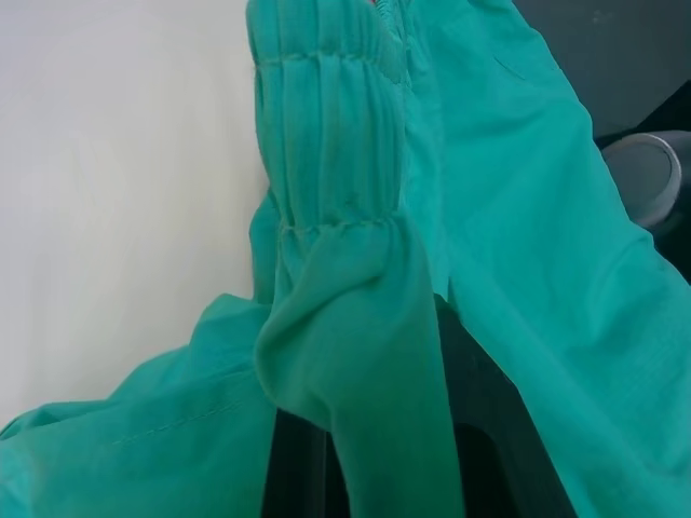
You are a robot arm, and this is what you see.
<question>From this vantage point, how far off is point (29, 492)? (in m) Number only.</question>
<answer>0.134</answer>
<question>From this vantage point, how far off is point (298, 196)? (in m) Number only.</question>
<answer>0.065</answer>
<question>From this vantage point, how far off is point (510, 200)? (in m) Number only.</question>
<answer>0.143</answer>
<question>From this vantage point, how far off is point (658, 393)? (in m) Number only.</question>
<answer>0.115</answer>
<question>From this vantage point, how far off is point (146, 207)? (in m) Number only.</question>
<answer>0.214</answer>
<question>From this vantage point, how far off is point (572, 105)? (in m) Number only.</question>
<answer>0.174</answer>
